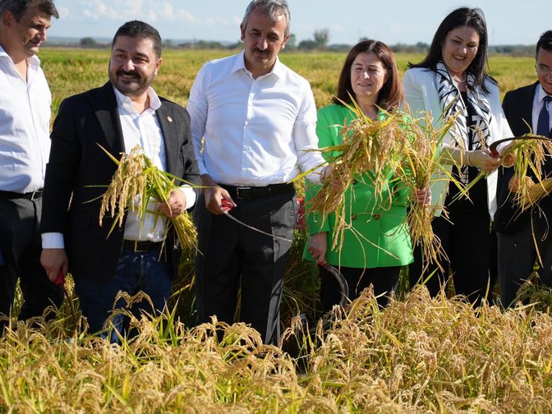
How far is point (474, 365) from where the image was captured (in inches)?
101

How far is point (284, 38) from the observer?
3.25m

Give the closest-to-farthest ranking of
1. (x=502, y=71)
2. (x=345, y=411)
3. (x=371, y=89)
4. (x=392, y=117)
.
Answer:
(x=345, y=411)
(x=392, y=117)
(x=371, y=89)
(x=502, y=71)

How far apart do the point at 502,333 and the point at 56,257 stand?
5.94 feet

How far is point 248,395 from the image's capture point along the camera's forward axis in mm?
2225

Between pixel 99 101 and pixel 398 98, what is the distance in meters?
1.55

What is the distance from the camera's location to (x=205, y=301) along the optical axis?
3.33 m

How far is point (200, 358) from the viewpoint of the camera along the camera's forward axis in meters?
2.41

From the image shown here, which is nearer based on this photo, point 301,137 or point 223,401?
point 223,401

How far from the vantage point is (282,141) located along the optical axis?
10.8 ft

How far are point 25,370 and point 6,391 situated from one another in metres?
0.08

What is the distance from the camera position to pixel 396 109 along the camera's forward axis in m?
3.27

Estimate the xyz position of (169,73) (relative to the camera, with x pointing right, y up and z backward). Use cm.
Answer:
(-480, 603, -3130)

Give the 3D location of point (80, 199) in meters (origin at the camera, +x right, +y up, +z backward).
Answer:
(-0.80, 0.03, -2.85)

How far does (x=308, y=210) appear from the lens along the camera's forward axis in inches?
125

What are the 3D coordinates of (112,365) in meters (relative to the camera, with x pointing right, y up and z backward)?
(-0.53, -0.51, -2.25)

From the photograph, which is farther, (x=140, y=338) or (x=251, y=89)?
(x=251, y=89)

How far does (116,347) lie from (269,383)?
0.63m

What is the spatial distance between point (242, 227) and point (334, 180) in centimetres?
53

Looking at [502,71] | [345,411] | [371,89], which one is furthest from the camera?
[502,71]

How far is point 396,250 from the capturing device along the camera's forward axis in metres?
3.50

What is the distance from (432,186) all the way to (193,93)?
125 centimetres

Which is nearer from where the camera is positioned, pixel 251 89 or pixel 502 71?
pixel 251 89
